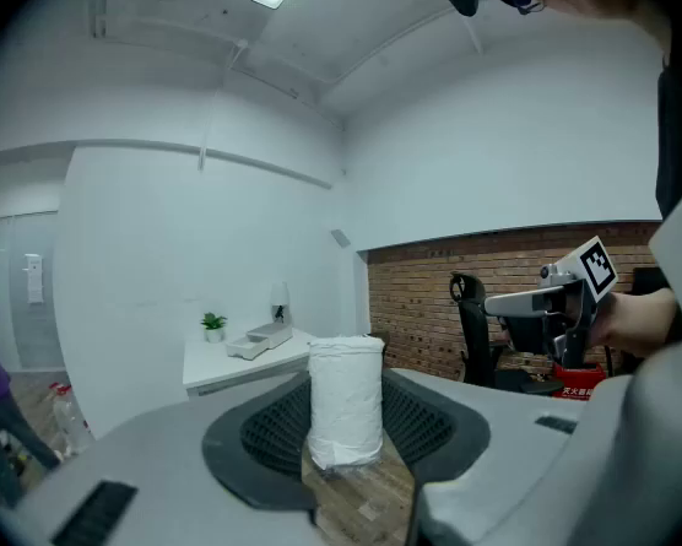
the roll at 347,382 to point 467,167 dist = 1.7 m
